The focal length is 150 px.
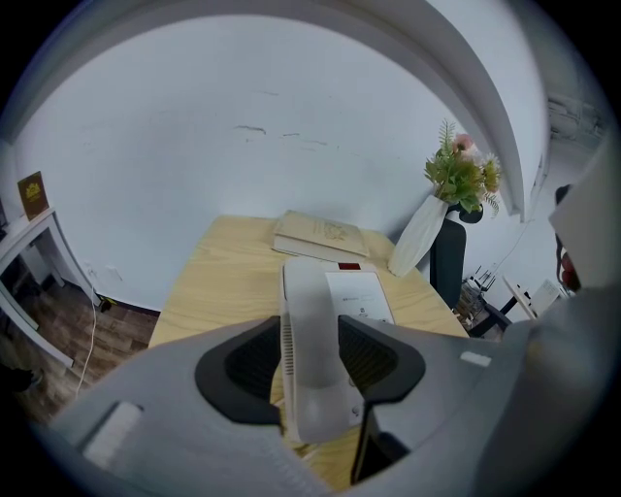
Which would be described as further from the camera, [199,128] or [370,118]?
[370,118]

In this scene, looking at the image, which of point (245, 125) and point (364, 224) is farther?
point (364, 224)

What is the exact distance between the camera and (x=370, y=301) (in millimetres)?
197

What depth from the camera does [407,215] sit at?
1.831 ft

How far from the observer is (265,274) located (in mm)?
275

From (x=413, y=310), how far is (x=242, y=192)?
0.538 metres

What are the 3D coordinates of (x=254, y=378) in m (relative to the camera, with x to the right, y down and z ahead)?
(-0.030, 0.072, 0.061)

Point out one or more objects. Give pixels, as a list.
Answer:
- handset (308, 321)

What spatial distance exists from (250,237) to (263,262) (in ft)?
0.321

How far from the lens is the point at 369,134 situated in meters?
0.361

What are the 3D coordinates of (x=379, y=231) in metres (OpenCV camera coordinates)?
(0.292, -0.064, 0.575)

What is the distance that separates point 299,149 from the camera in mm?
360

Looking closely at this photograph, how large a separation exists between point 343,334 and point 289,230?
10.63 inches

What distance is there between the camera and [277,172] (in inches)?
15.12

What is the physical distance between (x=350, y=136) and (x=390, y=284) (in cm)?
42.3

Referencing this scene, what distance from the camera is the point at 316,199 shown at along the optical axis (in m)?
0.453

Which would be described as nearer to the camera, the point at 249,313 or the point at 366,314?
the point at 366,314

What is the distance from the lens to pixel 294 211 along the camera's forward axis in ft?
1.434
